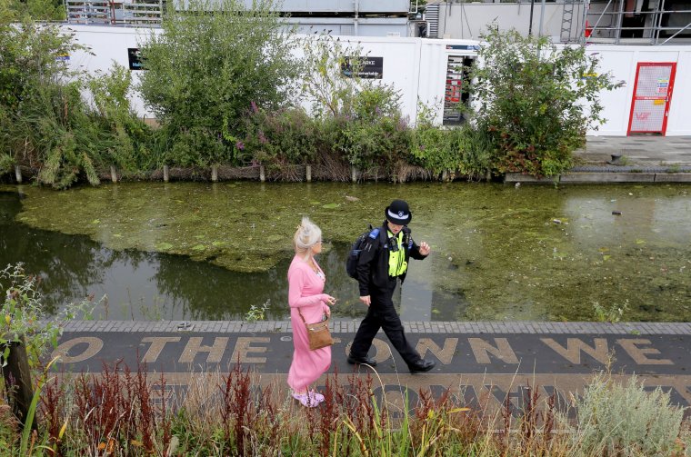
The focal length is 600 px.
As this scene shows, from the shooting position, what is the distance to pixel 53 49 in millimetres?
13180

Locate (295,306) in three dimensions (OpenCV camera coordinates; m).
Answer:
(-0.39, 0.61, 4.69)

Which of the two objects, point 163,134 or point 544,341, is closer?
point 544,341

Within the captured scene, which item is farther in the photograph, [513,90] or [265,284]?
[513,90]

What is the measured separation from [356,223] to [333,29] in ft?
41.8

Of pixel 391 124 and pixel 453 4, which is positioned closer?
pixel 391 124

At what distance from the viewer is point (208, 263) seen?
8.46 m

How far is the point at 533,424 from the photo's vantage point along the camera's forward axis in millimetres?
3785

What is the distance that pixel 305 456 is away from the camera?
12.3 feet

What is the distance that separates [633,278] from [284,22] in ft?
31.7

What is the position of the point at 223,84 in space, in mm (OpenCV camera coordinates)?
(-2556, -3002, 12602)

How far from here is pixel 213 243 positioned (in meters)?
9.27

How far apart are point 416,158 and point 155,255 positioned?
20.9 feet

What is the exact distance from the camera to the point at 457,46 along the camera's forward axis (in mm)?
15938

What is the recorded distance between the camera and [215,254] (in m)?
8.78

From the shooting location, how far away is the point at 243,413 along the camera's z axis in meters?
3.76

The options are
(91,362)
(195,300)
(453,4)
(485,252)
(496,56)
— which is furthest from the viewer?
(453,4)

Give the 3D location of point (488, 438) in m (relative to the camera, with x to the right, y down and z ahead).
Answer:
(0.88, 1.29, 3.69)

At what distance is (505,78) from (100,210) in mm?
8543

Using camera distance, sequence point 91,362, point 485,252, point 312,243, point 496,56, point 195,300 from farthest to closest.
point 496,56
point 485,252
point 195,300
point 91,362
point 312,243

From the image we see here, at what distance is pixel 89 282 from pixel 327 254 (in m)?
3.27

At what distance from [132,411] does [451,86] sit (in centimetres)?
1485

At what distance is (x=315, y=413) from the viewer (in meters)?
4.25
